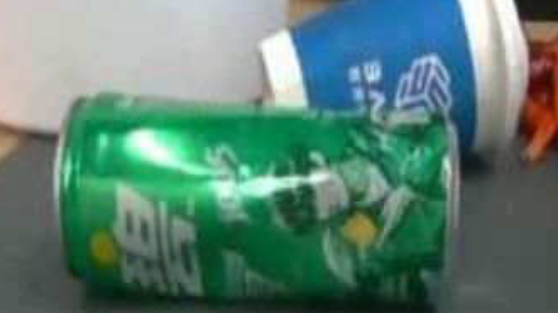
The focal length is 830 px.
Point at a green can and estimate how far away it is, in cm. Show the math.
Location: (183, 197)
Opposite edges: (56, 191), (456, 220)
Size in the image = √((456 - 56)² + (220 - 191)²) = 401 px
Actual size ≈ 14.1 cm
Distance from the camera = focal length × actual size / size in the image = 830 × 14.1 / 401 = 29.2 cm
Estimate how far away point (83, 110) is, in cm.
29.5
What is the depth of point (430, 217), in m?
0.289
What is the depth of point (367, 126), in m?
0.294
